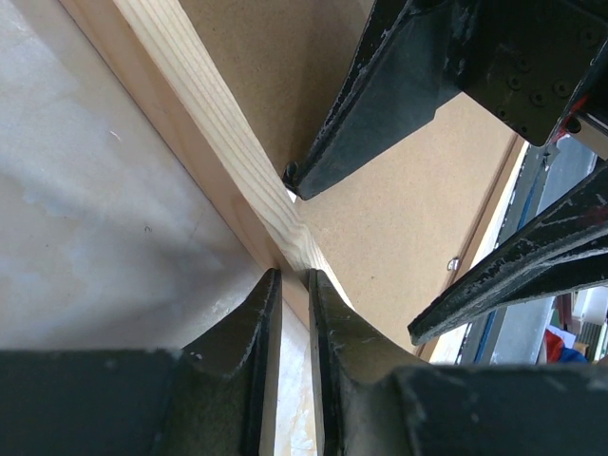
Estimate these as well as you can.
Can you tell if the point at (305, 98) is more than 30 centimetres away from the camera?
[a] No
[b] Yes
[a] No
